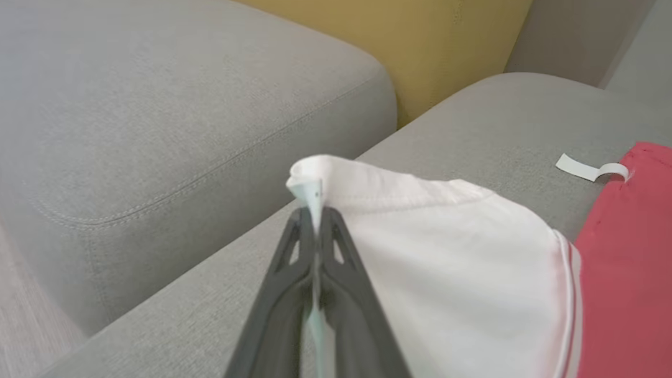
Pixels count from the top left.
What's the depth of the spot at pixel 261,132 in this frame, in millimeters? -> 428mm.
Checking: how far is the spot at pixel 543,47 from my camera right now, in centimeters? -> That's 76.2cm.
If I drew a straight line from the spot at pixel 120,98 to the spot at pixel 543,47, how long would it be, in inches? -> I'd say 31.9in.
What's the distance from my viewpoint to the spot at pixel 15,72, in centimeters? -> That's 45.4cm.
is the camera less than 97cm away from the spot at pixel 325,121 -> Yes.
